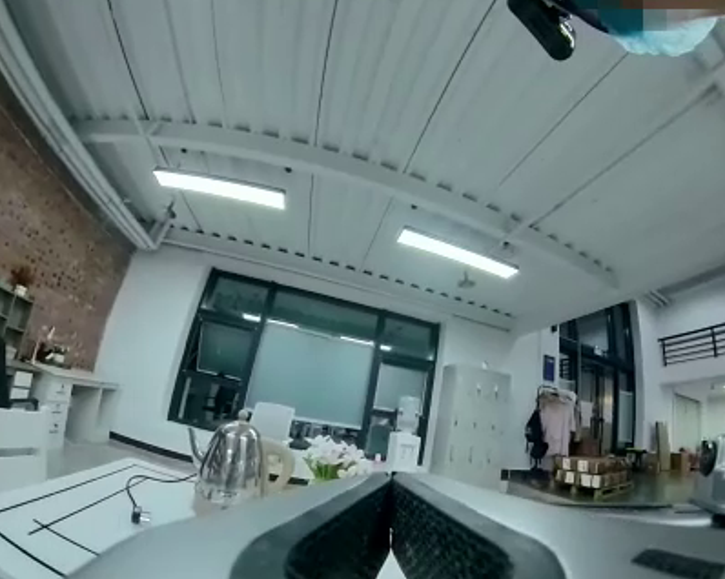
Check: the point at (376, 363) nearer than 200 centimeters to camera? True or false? False
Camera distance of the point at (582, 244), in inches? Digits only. 92.4
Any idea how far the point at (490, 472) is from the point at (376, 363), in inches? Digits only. 87.2
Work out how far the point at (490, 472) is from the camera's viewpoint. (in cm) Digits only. 284.8
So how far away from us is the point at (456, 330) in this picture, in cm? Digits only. 404.3
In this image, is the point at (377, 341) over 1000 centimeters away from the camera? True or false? False
